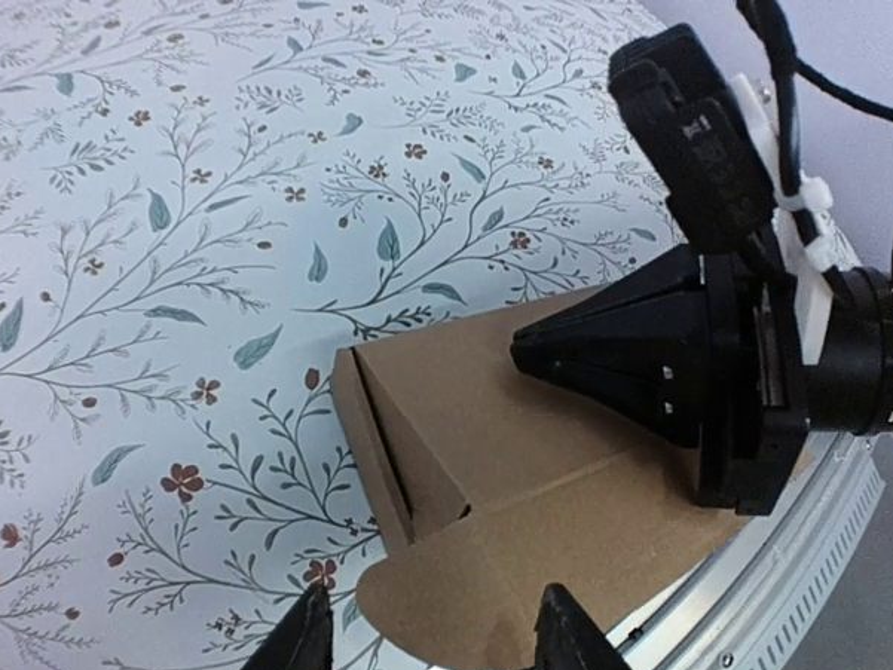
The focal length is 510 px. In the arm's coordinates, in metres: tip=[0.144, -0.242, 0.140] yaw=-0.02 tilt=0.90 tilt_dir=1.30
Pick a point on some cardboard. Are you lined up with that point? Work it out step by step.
Cardboard: at (510, 486)
Where the gripper would land if lowered vertically: (394, 599)
Gap right in the image ≈ 0.037 m
Gap up in the image ≈ 0.035 m
Image right, in the arm's axes = (cos(yaw), sin(yaw)) = (cos(-0.02), sin(-0.02)) = (1.000, -0.020)
Image up, in the arm's axes = (-sin(yaw), cos(yaw)) = (0.020, 1.000)
Move = gap right * image right + gap up * image up = 0.037 * (1.000, -0.020) + 0.035 * (0.020, 1.000) = (0.038, 0.034) m
Target = tip + move = (0.144, -0.242) + (0.038, 0.034) = (0.182, -0.208) m
Length of the move = sqrt(0.038^2 + 0.034^2) = 0.051 m
Lined up (within 0.02 m)? 0.051 >= 0.02, so no
